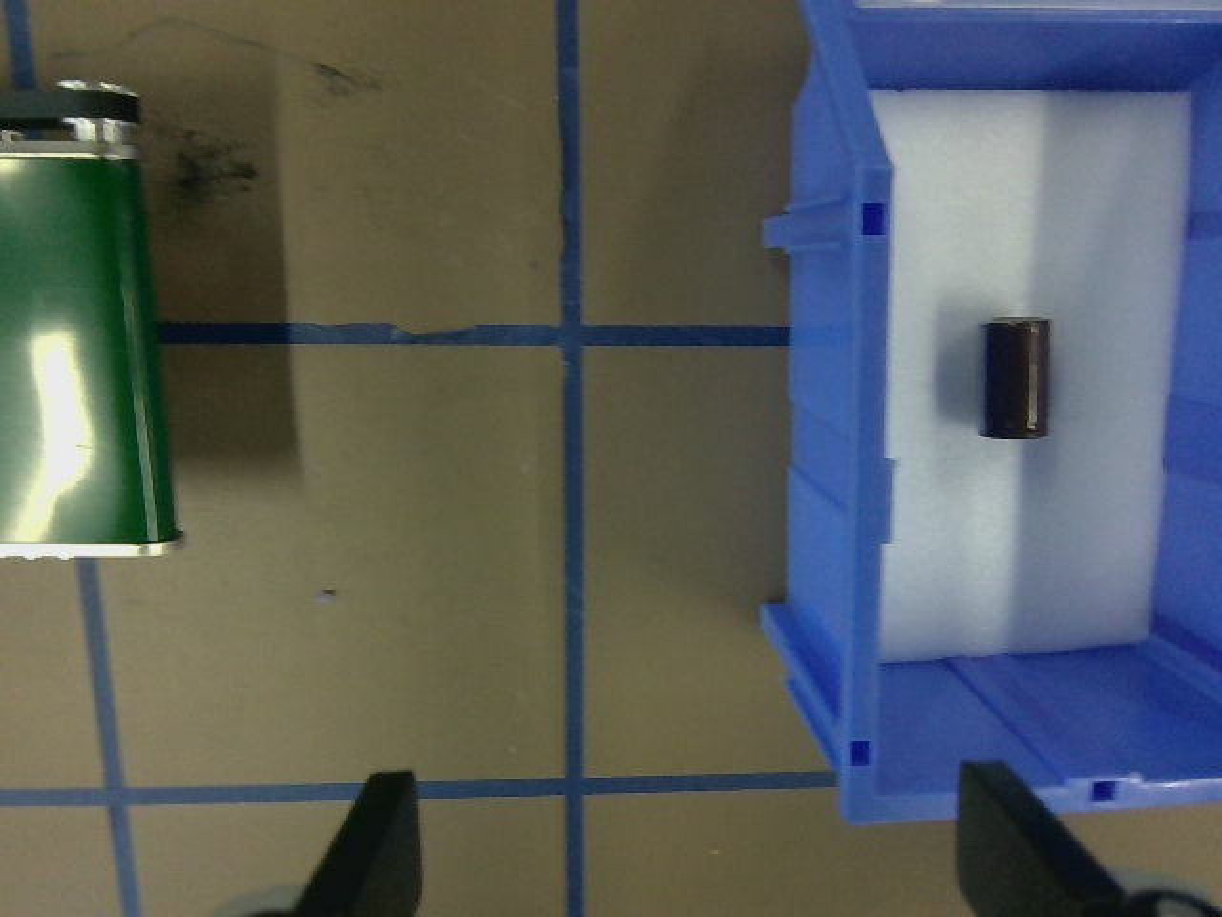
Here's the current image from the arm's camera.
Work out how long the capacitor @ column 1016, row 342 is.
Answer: 54 millimetres
